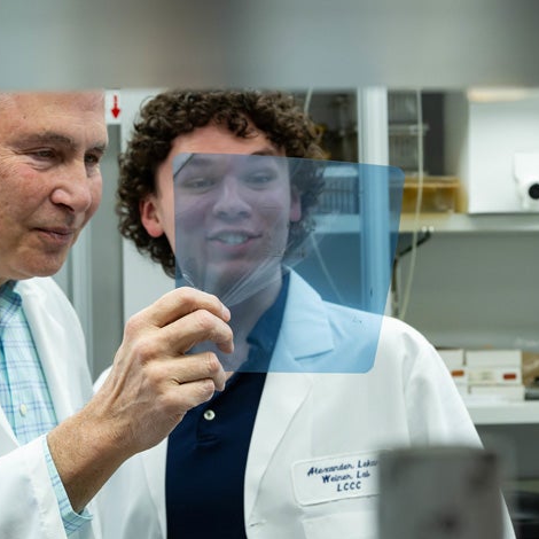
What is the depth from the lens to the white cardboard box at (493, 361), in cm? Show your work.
Edges: (465, 359), (521, 359)
Physical size across the view ≈ 14.5 cm
Size in pixels = 521 − 465 = 56 px
Focal length ≈ 1180 px
Distance from the camera = focal length × physical size ÷ size in pixels = 1180 × 14.5 ÷ 56 = 305.5 cm
